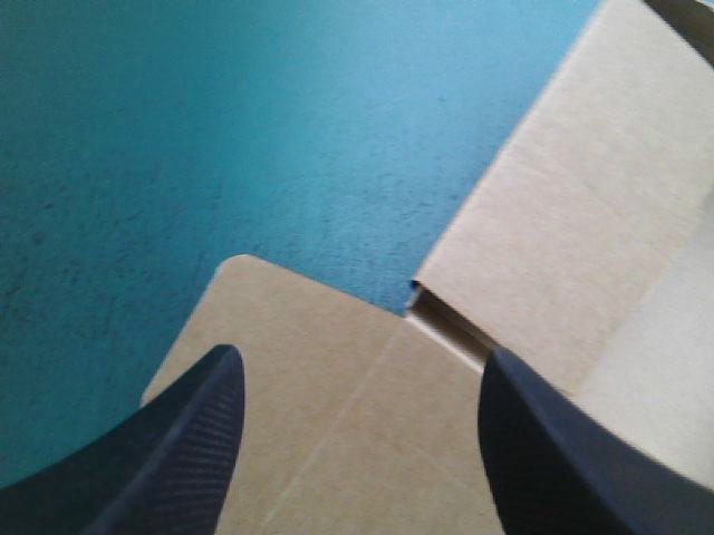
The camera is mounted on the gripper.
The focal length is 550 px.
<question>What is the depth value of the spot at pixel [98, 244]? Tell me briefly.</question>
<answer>About 38.5 centimetres from the camera.</answer>
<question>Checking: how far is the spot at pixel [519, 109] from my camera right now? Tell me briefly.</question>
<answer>37.6 centimetres or so.</answer>
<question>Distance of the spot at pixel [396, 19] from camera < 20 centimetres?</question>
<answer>No</answer>
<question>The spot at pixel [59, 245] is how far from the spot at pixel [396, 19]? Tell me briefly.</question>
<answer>About 28.6 centimetres apart.</answer>
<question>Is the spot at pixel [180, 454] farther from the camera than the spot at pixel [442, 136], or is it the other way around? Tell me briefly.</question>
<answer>My answer is the spot at pixel [442, 136].</answer>
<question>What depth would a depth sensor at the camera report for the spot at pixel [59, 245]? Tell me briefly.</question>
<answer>38.7 centimetres from the camera.</answer>
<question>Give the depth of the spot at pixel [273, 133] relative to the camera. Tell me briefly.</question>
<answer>39.0 centimetres, roughly.</answer>
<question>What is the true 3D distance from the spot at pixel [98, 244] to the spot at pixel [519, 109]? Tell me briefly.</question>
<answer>Looks like 30.3 centimetres.</answer>
